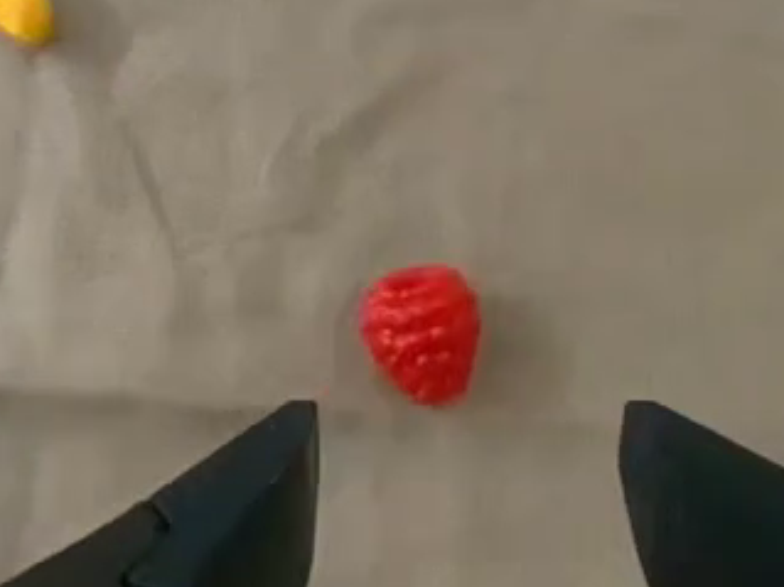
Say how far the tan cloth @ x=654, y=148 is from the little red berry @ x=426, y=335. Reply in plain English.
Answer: approx 69 mm
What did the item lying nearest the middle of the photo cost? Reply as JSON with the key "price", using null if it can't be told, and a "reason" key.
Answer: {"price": null, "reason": "The photo doesn't show what it cost."}
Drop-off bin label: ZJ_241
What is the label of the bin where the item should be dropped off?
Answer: ZJ_241
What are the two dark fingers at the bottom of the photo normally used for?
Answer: They are normally used for gripping and picking up objects.
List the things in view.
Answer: Red berry, part of a yellow object, greyish-tan cloth, two dark gripper fingers
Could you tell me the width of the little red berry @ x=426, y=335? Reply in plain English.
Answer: 22 mm or so.
